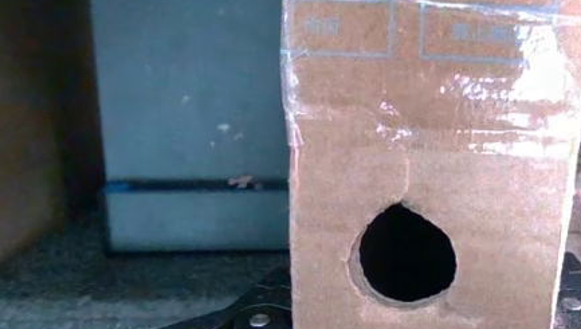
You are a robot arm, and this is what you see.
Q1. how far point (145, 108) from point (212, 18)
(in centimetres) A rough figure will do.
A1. Around 7 centimetres.

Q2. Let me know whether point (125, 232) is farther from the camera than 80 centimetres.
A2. No.

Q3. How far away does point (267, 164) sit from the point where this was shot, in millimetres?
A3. Around 385 millimetres.

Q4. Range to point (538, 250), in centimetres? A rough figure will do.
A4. Around 9 centimetres.

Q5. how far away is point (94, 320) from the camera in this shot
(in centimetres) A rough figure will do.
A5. Around 33 centimetres.

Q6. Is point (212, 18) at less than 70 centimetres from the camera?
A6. Yes.

